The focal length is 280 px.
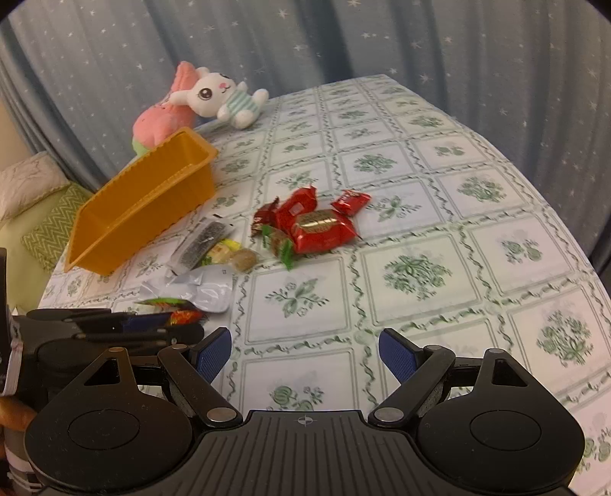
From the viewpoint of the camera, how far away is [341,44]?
604 millimetres

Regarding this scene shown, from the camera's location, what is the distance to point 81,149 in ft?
3.384

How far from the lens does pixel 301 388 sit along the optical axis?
184 millimetres

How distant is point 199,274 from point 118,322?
93mm

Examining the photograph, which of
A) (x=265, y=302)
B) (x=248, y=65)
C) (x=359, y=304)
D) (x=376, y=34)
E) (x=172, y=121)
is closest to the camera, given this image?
(x=359, y=304)

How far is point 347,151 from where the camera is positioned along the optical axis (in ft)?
1.187

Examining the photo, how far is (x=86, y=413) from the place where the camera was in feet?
0.150

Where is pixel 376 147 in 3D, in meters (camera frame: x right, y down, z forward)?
(0.095, -0.155, 0.350)

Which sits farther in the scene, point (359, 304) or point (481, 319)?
point (359, 304)

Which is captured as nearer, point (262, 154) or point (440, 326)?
point (440, 326)

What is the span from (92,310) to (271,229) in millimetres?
183

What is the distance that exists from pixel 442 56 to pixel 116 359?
877mm

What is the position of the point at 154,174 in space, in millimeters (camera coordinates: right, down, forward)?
(-278, -166, 459)

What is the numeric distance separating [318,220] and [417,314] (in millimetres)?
114

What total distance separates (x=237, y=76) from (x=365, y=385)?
87.2cm

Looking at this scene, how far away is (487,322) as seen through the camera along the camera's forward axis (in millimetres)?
170

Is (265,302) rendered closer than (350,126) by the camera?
Yes

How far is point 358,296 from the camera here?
0.219m

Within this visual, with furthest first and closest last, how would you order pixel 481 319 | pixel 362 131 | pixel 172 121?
pixel 172 121, pixel 362 131, pixel 481 319

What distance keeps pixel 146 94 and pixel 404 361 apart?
1113 mm

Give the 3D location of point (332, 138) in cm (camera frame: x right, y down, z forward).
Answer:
(4.1, -18.7, 39.6)

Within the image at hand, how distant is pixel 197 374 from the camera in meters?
0.073

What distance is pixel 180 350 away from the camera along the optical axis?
0.294ft
